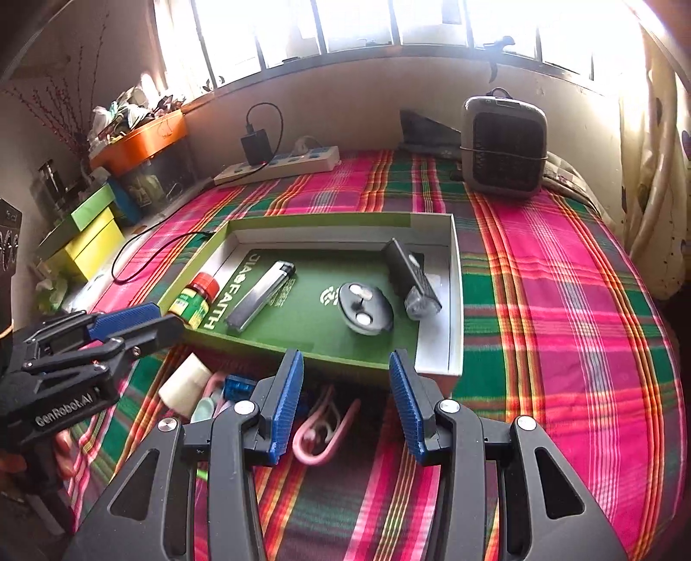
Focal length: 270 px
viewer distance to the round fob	0.177 m.
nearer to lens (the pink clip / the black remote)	The pink clip.
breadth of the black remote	0.024 m.
